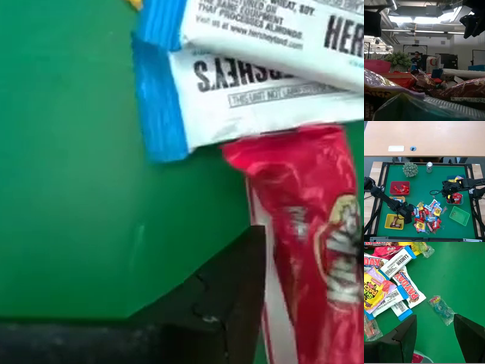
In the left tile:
Q: Please report the distance between the lens and the red KitKat @ (313, 245). No need to be exact.
A: Relative to the camera, the red KitKat @ (313, 245) sits at a depth of 0.10m.
Q: Compute the depth of the spot at (141, 196) in camera coordinates. No need to be exact.
A: The estimated depth of the spot at (141, 196) from the camera is 0.11m.
Q: Please tell me the depth of the spot at (20, 184) as seen from the camera. No need to be exact.
A: From the lens, the spot at (20, 184) is about 0.12m away.
Q: Using depth, how far is the red KitKat @ (313, 245) from the spot at (20, 184)? No need to be exact.
A: In the real scene, the red KitKat @ (313, 245) and the spot at (20, 184) are separated by 0.08m, point to point.
Q: What's the range from the camera to the spot at (24, 267)? No need to be exact.
A: The distance between the lens and the spot at (24, 267) is 0.12m.
